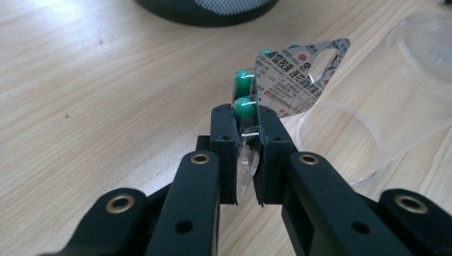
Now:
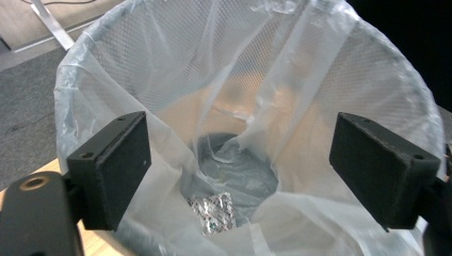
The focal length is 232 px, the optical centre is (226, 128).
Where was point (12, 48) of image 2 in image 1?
out of view
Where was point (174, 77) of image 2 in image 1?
out of view
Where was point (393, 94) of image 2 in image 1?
out of view
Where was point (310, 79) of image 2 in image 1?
out of view
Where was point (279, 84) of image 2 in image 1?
out of view
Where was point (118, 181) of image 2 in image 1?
on the gripper
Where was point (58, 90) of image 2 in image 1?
out of view
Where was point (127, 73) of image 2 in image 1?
out of view
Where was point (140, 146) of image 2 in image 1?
on the gripper
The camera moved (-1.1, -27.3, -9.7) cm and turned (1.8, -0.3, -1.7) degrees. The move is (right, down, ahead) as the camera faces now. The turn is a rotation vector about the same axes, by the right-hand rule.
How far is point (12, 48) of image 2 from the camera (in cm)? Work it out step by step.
In image 1: out of view, so can't triangulate
Depth by eye ~ 129.1 cm
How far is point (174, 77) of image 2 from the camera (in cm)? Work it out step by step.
In image 1: out of view, so can't triangulate
Depth by eye ~ 24.6 cm
